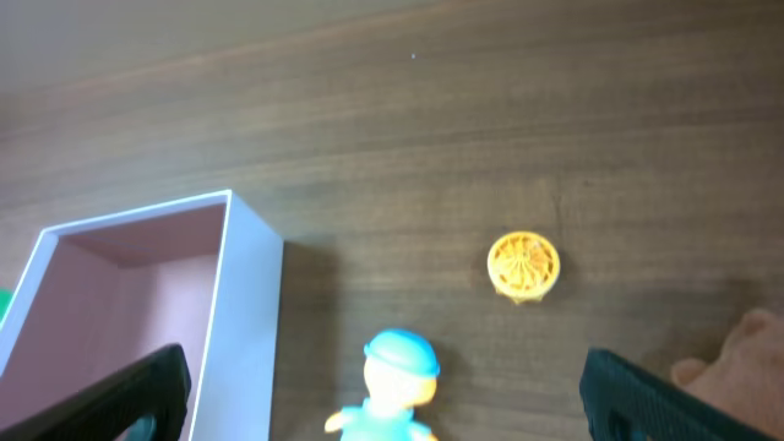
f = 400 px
jaw alignment to the brown plush toy at 736,384: right by 7.0 in / down by 3.5 in
the brown plush toy at 736,384 along-axis distance ahead of gripper: 3.1 in
